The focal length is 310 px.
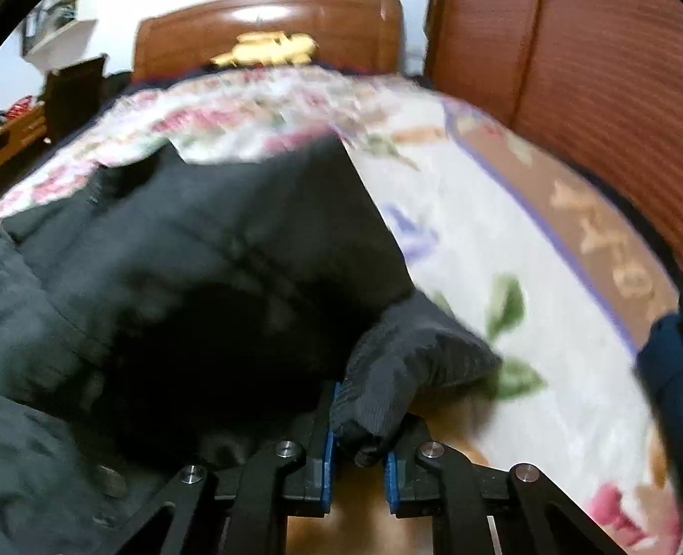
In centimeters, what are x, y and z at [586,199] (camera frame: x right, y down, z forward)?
(30.2, -10.8, 30.0)

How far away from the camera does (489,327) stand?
0.608 ft

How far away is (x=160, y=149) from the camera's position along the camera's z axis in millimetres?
334

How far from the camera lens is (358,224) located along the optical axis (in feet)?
0.43

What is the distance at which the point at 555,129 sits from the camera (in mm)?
511

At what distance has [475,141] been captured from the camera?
0.41 m

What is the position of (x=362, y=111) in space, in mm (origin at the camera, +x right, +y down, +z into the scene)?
(40, -351, 600)

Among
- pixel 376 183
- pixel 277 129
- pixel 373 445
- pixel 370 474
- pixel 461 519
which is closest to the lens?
pixel 461 519

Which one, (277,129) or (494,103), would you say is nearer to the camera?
(277,129)

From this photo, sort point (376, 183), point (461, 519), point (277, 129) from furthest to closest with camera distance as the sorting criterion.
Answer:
point (277, 129) → point (376, 183) → point (461, 519)

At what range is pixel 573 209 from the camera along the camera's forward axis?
0.928ft

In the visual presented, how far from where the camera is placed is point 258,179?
0.381 ft

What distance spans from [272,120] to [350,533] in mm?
635

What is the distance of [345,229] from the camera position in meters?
0.13

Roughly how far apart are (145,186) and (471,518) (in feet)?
1.36

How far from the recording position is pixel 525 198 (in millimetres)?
303

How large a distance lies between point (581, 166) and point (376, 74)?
1121mm

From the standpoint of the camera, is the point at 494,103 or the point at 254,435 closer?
the point at 254,435

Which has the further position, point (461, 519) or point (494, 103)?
point (494, 103)

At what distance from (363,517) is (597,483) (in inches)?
5.04

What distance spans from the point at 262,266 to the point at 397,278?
2.39 inches

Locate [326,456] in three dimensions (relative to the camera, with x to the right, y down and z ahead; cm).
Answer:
(-0.4, 4.6, 7.3)

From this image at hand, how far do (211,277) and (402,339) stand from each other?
0.07 m
